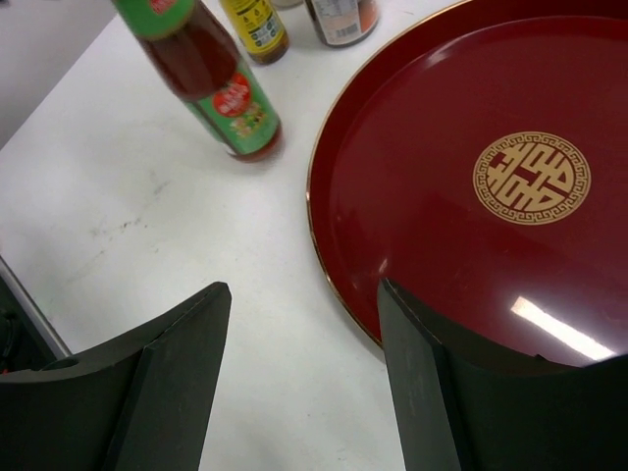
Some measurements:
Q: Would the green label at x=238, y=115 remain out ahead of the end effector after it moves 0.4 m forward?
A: No
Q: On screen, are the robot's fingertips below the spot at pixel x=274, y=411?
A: No.
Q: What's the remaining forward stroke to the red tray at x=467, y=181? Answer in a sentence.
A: The remaining forward travel before the fingers are even with the red tray at x=467, y=181 is 12.3 cm.
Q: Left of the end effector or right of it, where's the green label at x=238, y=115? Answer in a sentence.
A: The lateral correction needed for the green label at x=238, y=115 is to the left.
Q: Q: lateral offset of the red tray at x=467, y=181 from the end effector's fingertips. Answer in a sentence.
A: Lining my fingers up with the red tray at x=467, y=181 takes a sideways move of 11.3 cm to the right.
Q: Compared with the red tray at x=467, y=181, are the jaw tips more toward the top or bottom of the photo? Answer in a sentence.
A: The jaw tips are closer to the bottom edge than the red tray at x=467, y=181.
